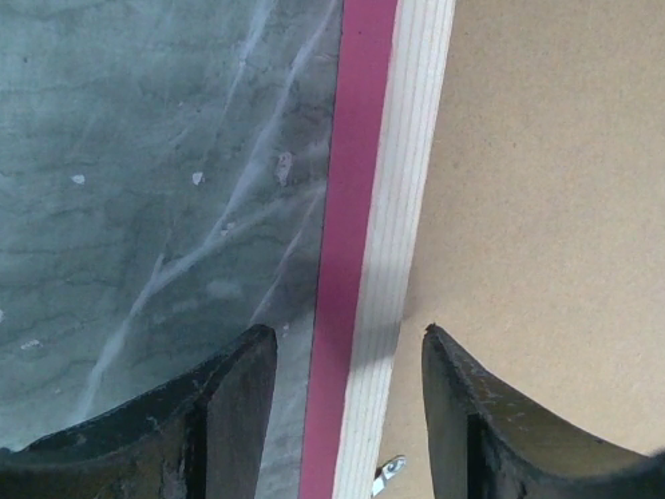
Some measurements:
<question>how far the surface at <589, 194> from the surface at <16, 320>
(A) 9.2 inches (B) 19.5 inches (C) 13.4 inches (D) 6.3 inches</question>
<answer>(D) 6.3 inches</answer>
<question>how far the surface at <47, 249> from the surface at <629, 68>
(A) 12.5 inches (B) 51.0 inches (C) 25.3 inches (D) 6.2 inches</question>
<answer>(D) 6.2 inches</answer>
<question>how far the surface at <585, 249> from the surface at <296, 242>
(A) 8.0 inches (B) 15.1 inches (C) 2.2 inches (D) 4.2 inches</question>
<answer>(D) 4.2 inches</answer>
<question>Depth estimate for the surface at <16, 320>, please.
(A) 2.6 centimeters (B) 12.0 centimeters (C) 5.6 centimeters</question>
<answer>(B) 12.0 centimeters</answer>
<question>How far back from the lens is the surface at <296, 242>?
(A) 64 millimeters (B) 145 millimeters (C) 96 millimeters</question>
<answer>(B) 145 millimeters</answer>
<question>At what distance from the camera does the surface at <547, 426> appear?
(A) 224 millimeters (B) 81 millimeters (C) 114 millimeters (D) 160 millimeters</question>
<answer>(B) 81 millimeters</answer>
